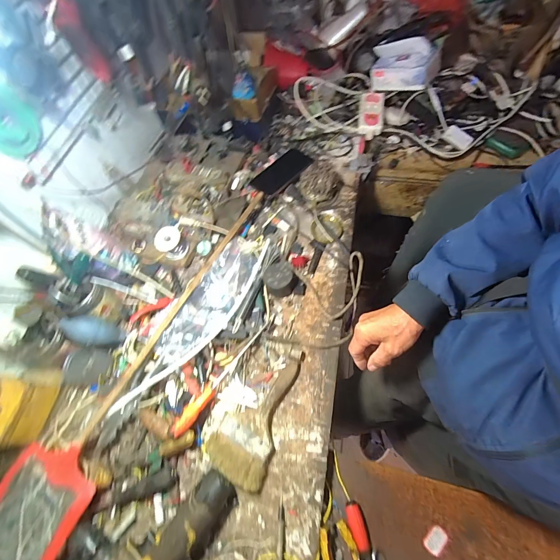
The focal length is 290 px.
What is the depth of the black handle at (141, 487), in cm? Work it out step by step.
Endpoints: (113, 503), (176, 475)
True span ≈ 10.8 cm
Span in pixels = √((176 - 113)² + (503 - 475)²) = 69 px
Distance from the camera = focal length · true span / span in pixels = 290 · 10.8 / 69 = 45.4 cm
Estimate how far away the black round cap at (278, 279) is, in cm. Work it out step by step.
Endpoints: (270, 264), (289, 295)
True span ≈ 7.4 cm
Span in pixels = √((289 - 270)² + (295 - 264)²) = 36 px
Distance from the camera = focal length · true span / span in pixels = 290 · 7.4 / 36 = 59.6 cm
